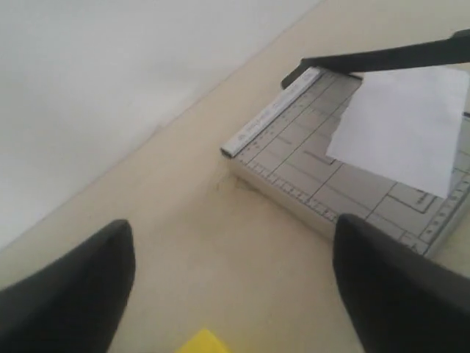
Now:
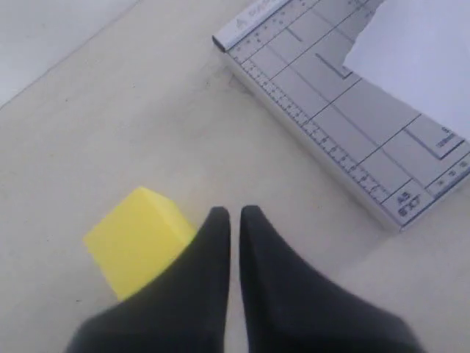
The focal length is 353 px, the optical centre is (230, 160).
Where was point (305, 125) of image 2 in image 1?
[308, 202]
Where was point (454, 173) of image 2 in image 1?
[437, 223]
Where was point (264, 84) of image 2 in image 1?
[267, 177]
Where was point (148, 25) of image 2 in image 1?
[161, 151]
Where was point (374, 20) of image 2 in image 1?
[342, 124]
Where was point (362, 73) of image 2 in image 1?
[343, 159]
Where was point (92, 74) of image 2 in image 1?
[113, 194]
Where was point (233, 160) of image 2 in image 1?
[249, 246]
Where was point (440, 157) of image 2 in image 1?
[422, 212]
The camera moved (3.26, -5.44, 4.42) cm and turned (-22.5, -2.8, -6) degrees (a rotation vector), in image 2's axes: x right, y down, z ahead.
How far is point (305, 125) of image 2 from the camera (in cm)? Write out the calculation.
Same point in image 1: (308, 202)
Lens distortion: small
With the camera's turn undone = (308, 202) rotated by (22.5, 2.8, 6) degrees = (331, 70)
Shift in y = 70 − 125 = -55 px
Pixels from centre = 70 − 160 = -90 px
Depth = (focal length × move down − pixels from centre × move ahead) ÷ shift = (353 × (-5.44) − (-90) × 4.42) ÷ (-55) = (-1920.32 − (-397.8)) ÷ (-55) = -1522.52 ÷ (-55) = 27.7 cm
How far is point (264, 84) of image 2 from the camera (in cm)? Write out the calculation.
Same point in image 1: (267, 177)
Lens distortion: small
With the camera's turn undone = (267, 177) rotated by (22.5, 2.8, 6) degrees = (293, 38)
Shift in y = 38 − 84 = -46 px
Pixels from centre = 38 − 160 = -122 px
Depth = (focal length × move down − pixels from centre × move ahead) ÷ shift = (353 × (-5.44) − (-122) × 4.42) ÷ (-46) = (-1920.32 − (-539.24)) ÷ (-46) = -1381.08 ÷ (-46) = 30.0 cm
